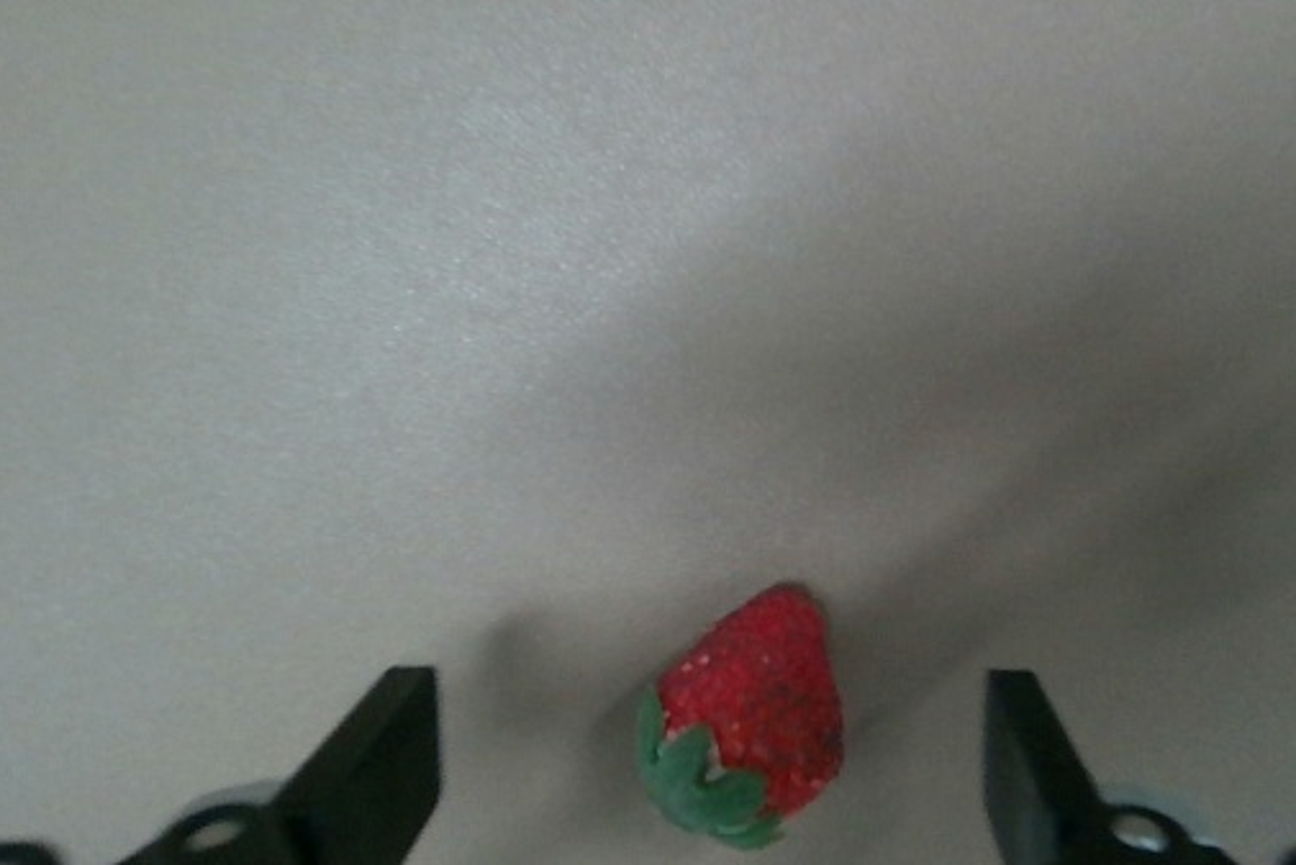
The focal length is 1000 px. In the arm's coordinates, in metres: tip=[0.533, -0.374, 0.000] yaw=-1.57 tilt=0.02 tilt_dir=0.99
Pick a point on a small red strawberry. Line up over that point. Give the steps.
Small red strawberry: at (742, 719)
Going straight down, the gripper lands at: (712, 697)
Gap right in the picture ≈ 0.006 m
Gap up in the picture ≈ 0.003 m
Picture right, in the arm's axes = (cos(yaw), sin(yaw)) = (cos(-1.57), sin(-1.57)) = (0.001, -1.000)
Picture up, in the arm's axes = (-sin(yaw), cos(yaw)) = (1.000, 0.001)
Move = gap right * picture right + gap up * picture up = 0.006 * (0.001, -1.000) + 0.003 * (1.000, 0.001) = (0.003, -0.006) m
Target = tip + move = (0.533, -0.374) + (0.003, -0.006) = (0.536, -0.380) m
Length of the move = sqrt(0.003^2 + (-0.006)^2) = 0.007 m
Lined up before the move (within 0.02 m)? 0.007 < 0.02, so yes
